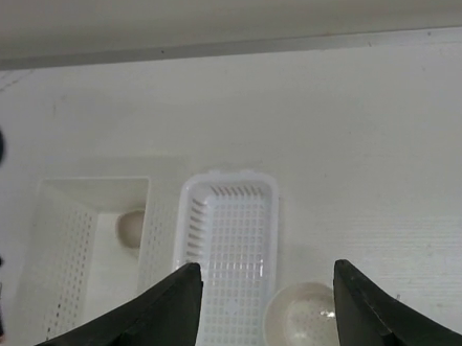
left shift needed to align gripper with the basket located at (227,308)?
yes
How far forward of the tool tip is the basket located at (227,308), along the tool axis?
about 12.4 cm
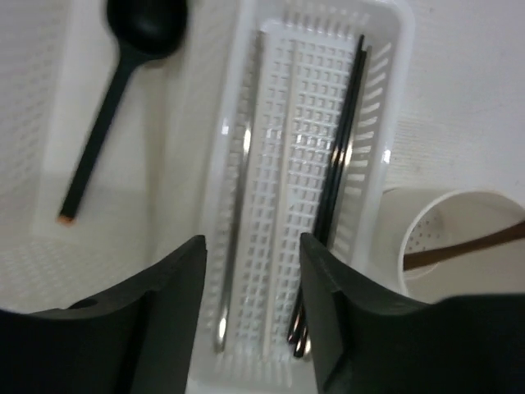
left shift needed to align gripper with the black spoon located at (123,82)?
yes
How far forward of the tool tip is the black spoon located at (123,82), along the tool axis?
about 10.0 cm
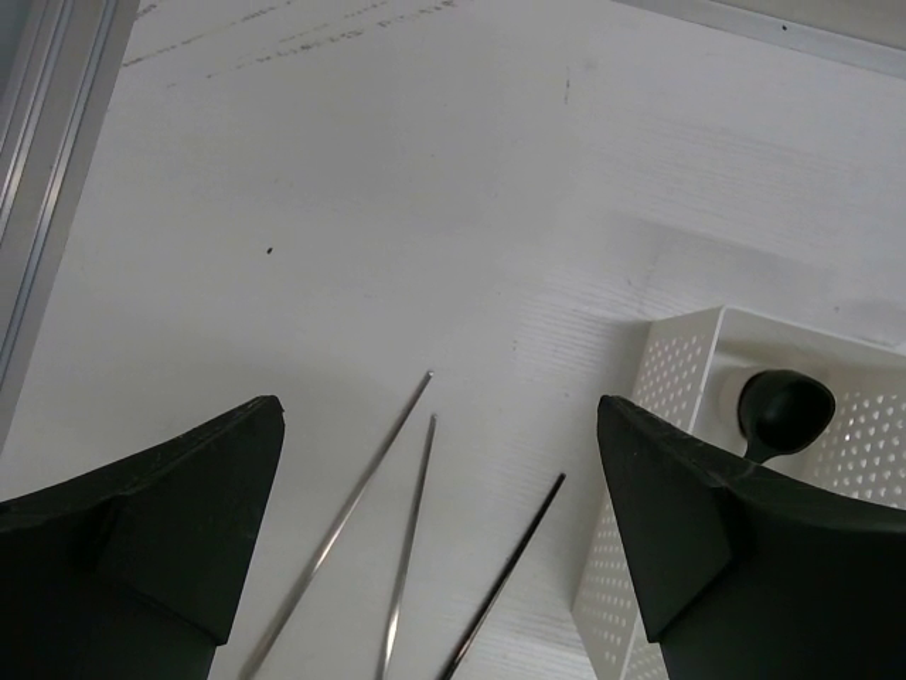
left shift needed to align gripper with the black spoon?
no
How far forward of the tool tip is the black spoon, along the tool axis?
about 8.2 cm
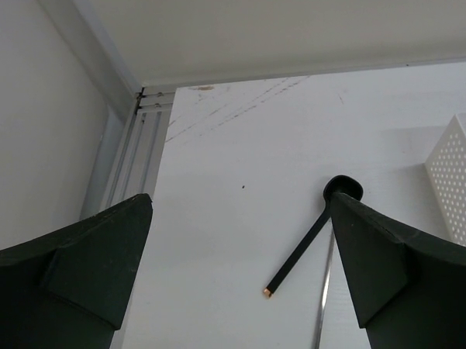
left shift needed to align gripper with the metal rail located at (146,132)?
yes
How far forward of the tool tip is the black spoon located at (310,240), along the tool axis?
about 7.9 cm
